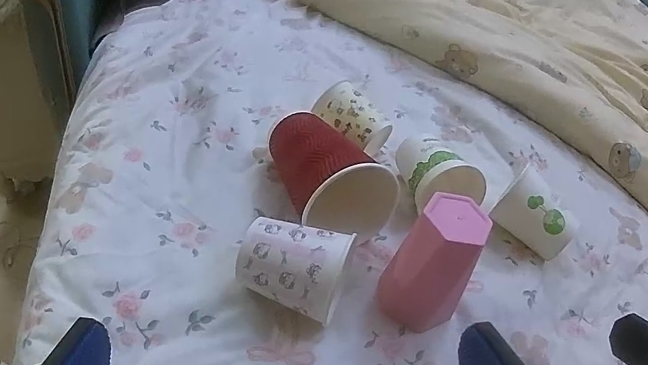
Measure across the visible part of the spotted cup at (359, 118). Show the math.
Physical span ≈ 8.3 cm
Edge pixels: (324, 92), (387, 140)
Span in pixels = √((387 - 324)² + (140 - 92)²) = 79 px
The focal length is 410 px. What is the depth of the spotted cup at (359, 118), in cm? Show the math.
Depth = focal length · physical span / span in pixels = 410 · 8.3 / 79 = 43.1 cm
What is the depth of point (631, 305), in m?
0.30
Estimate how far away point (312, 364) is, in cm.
27.3
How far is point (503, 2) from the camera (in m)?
0.76
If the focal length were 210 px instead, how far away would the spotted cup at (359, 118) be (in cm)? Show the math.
Depth = focal length · physical span / span in pixels = 210 · 8.3 / 79 = 22.1 cm
